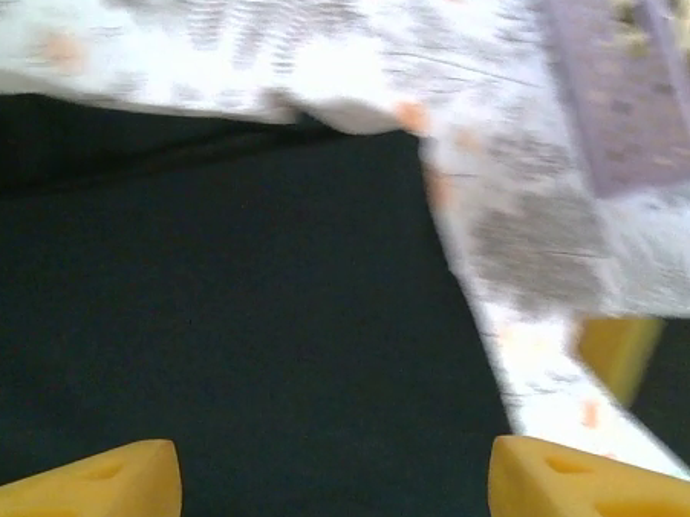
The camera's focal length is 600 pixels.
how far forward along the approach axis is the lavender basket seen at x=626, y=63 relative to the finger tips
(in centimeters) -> Around 34.0cm.
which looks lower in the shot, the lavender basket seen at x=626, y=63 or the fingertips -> The fingertips.
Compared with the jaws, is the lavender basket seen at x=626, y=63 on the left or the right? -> Right.
